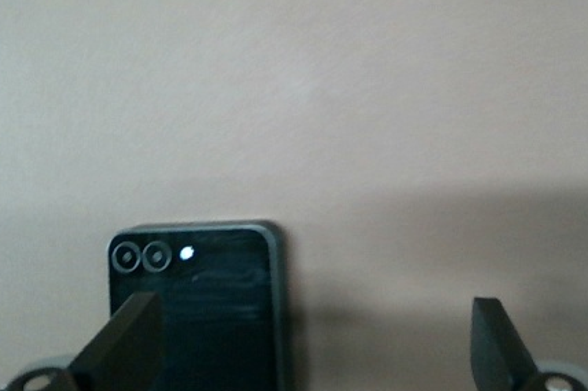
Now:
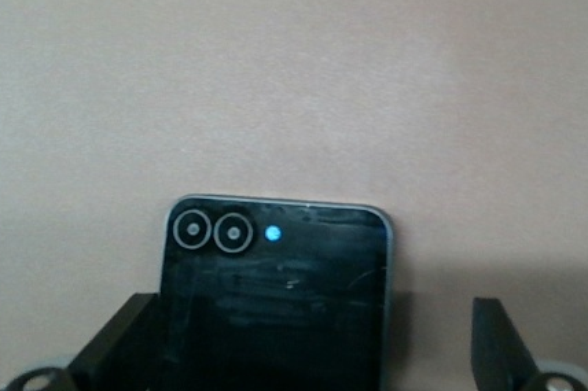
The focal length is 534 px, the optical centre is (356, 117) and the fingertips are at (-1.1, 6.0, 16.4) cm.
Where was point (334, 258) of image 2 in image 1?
[234, 266]
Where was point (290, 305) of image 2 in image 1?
[205, 305]
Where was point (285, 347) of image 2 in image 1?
[206, 337]
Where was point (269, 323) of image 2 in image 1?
[192, 320]
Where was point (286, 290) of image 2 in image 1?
[201, 294]
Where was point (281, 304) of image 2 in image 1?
[198, 305]
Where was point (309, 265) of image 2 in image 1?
[216, 273]
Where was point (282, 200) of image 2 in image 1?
[192, 226]
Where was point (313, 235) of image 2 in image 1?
[217, 251]
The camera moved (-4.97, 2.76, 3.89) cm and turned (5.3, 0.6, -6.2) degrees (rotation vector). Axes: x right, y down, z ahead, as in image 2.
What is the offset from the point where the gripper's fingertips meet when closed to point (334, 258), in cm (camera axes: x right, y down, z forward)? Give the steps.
Match in image 1: (234, 266)
Lens distortion: small
Corrected for the turn = (234, 266) rotated by (-5.3, -0.6, 6.2) degrees = (206, 306)
Shift in x = 206 - 334 = -128 px
Pixels from centre = 206 - 356 = -150 px
Depth = (focal length * move right - pixels from centre * move ahead) / shift = (534 * (-4.97) - (-150) * 3.89) / (-128) = (-2653.98 - (-583.5)) / (-128) = -2070.48 / (-128) = 16.2 cm
Right of the camera = (x - centre x) * depth / focal length = (334 - 356) * 16.2 / 534 = -0.7 cm
Down from the camera = (y - centre y) * depth / focal length = (258 - 117) * 16.2 / 534 = 4.3 cm
Offset = (right, down, depth) - fingertips = (-0.7, 4.3, 16.2) - (-1.1, 6.0, 16.4) = (0.4, -1.7, -0.2) cm
Would the fingertips close on that exact spot? maybe
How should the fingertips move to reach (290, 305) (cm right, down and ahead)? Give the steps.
Match in image 1: (205, 305)
Lens distortion: small
Corrected for the turn = (205, 305) rotated by (-5.3, -0.6, 6.2) degrees = (170, 344)
Shift in x = 170 - 290 = -120 px
Pixels from centre = 170 - 356 = -186 px
Depth = (focal length * move right - pixels from centre * move ahead) / shift = (534 * (-4.97) - (-186) * 3.89) / (-120) = (-2653.98 - (-723.54)) / (-120) = -1930.44 / (-120) = 16.1 cm
Right of the camera = (x - centre x) * depth / focal length = (290 - 356) * 16.1 / 534 = -2.0 cm
Down from the camera = (y - centre y) * depth / focal length = (305 - 117) * 16.1 / 534 = 5.7 cm
Offset = (right, down, depth) - fingertips = (-2.0, 5.7, 16.1) - (-1.1, 6.0, 16.4) = (-0.9, -0.3, -0.3) cm
Would the fingertips close on that exact spot? yes
